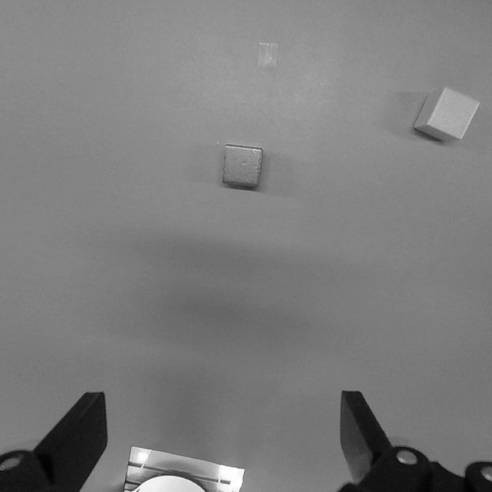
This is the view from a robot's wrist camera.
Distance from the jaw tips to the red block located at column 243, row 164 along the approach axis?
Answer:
approximately 36.0 cm
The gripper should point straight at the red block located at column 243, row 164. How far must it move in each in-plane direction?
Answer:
right by 0.2 cm; up by 14.1 cm
